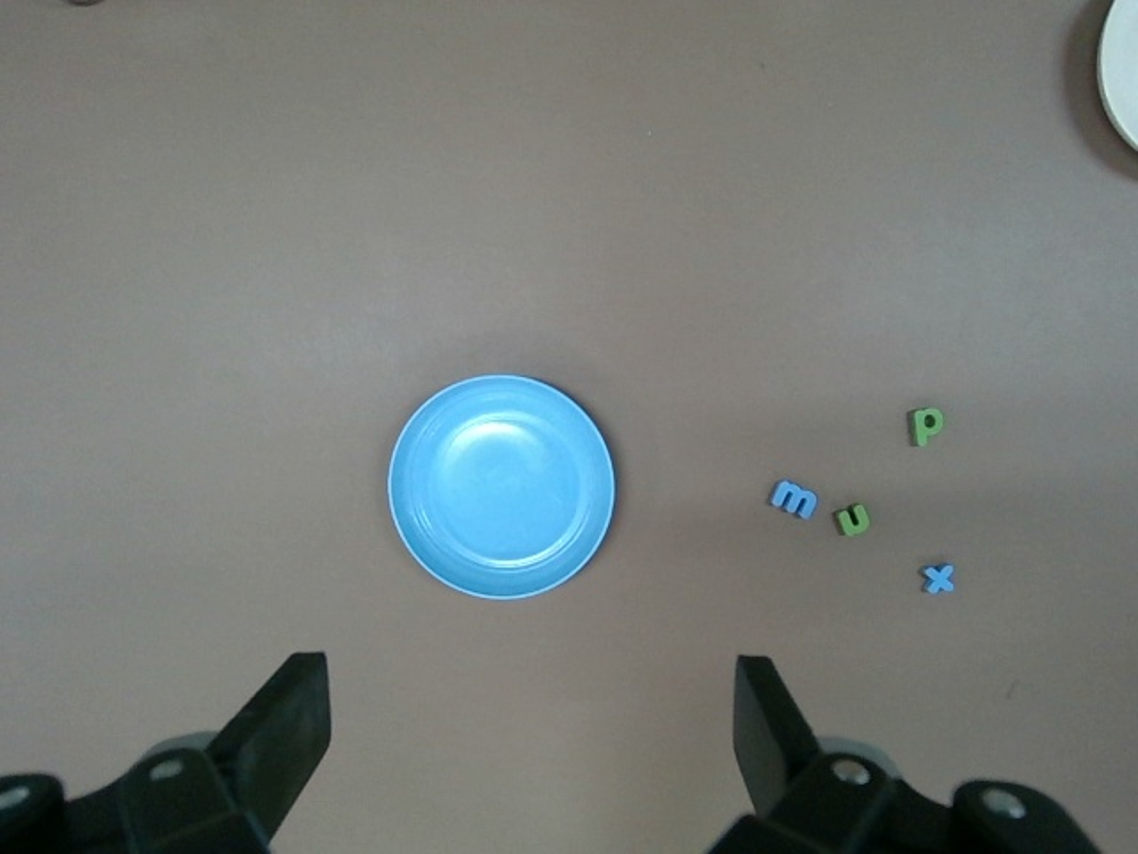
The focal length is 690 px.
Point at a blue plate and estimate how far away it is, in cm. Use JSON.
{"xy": [502, 486], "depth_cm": 62.4}
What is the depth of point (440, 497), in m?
0.626
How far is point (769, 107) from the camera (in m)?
0.591
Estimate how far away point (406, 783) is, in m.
0.657
